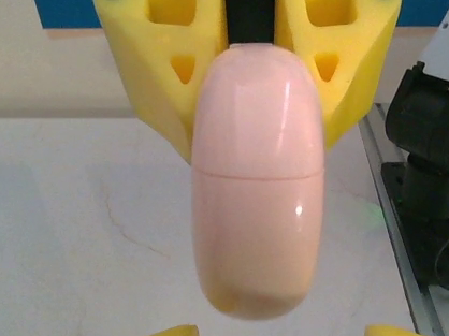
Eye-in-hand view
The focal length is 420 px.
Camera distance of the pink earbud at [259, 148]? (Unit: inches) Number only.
2.7
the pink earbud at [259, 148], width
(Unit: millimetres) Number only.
23
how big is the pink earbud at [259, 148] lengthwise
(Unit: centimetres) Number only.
5.0
